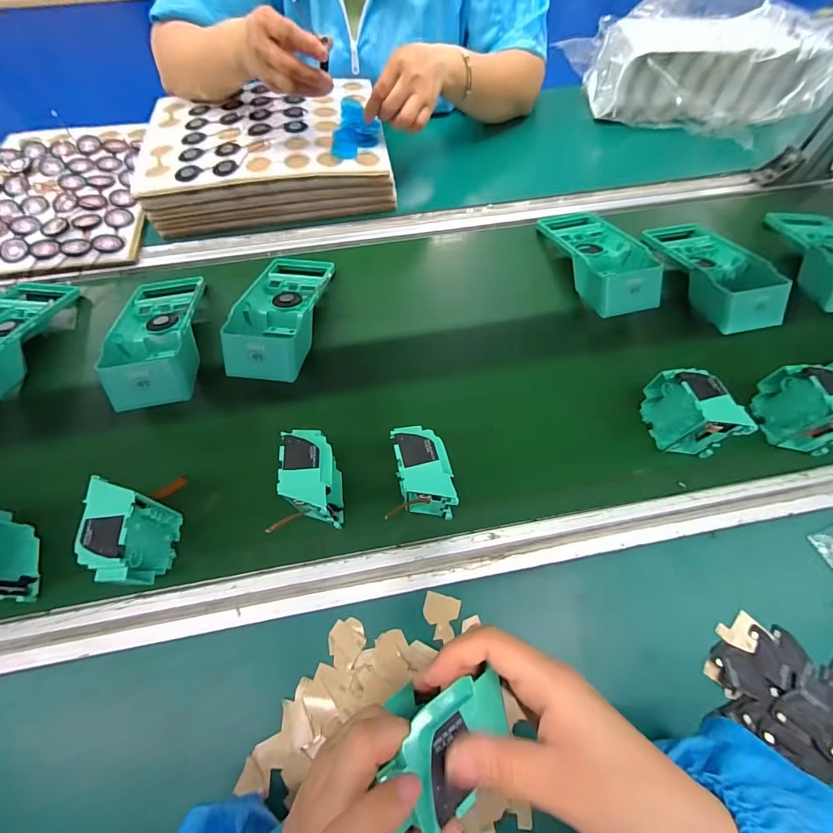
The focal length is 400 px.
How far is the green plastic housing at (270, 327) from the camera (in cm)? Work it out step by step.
Opposite edges: (291, 258), (253, 379)
True span ~ 14.7 cm
Span in pixels = sqrt((291 - 253)**2 + (379 - 258)**2) = 127 px
Depth = focal length * true span / span in pixels = 400 * 14.7 / 127 = 46.3 cm
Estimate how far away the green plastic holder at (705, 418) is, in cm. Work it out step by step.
Opposite edges: (641, 419), (754, 419)
True span ~ 11.0 cm
Span in pixels = 754 - 641 = 113 px
Depth = focal length * true span / span in pixels = 400 * 11.0 / 113 = 38.9 cm
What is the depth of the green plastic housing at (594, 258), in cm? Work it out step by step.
Opposite edges: (538, 221), (659, 306)
True span ~ 18.6 cm
Span in pixels = sqrt((659 - 538)**2 + (306 - 221)**2) = 148 px
Depth = focal length * true span / span in pixels = 400 * 18.6 / 148 = 50.3 cm
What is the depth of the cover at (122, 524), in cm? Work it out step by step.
Opposite edges: (131, 489), (109, 584)
True span ~ 8.2 cm
Span in pixels = sqrt((131 - 109)**2 + (584 - 489)**2) = 98 px
Depth = focal length * true span / span in pixels = 400 * 8.2 / 98 = 33.5 cm
